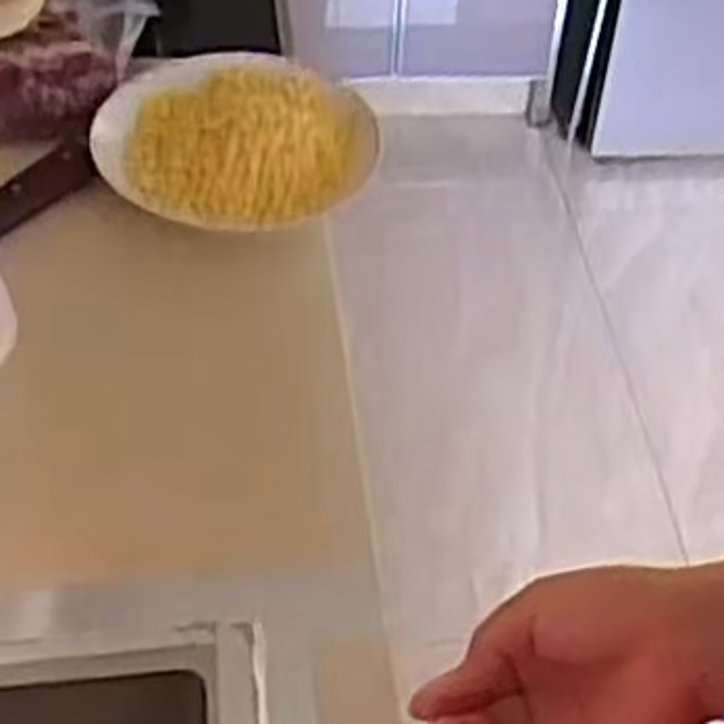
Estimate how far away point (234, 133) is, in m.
0.954
